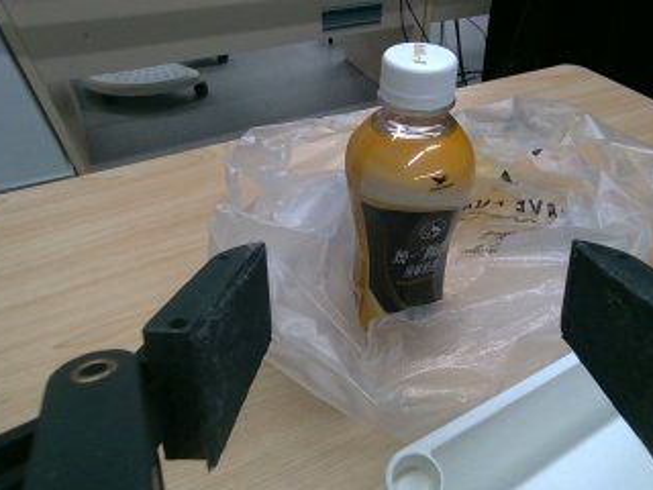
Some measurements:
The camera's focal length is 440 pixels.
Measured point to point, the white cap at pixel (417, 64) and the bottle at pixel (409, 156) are 3.5 centimeters apart.
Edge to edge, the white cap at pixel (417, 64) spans 2.8 centimeters.
